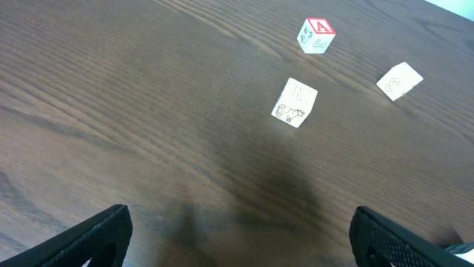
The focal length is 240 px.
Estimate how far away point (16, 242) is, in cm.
14.8
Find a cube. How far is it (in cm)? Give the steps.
Location: (402, 78)
Opposite edges: (389, 70), (408, 90)
Size in the image = √((408 − 389)² + (90 − 70)²) = 28 px
Actual size ≈ 3.2 cm
Depth = focal length × actual size / size in the image = 240 × 3.2 / 28 = 27.4 cm
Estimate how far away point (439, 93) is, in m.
0.33
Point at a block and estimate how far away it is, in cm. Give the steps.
Location: (293, 107)
Opposite edges: (285, 122), (304, 84)
Size in the image = √((304 − 285)² + (122 − 84)²) = 42 px
Actual size ≈ 4.0 cm
Depth = focal length × actual size / size in the image = 240 × 4.0 / 42 = 22.9 cm
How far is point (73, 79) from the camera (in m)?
0.21
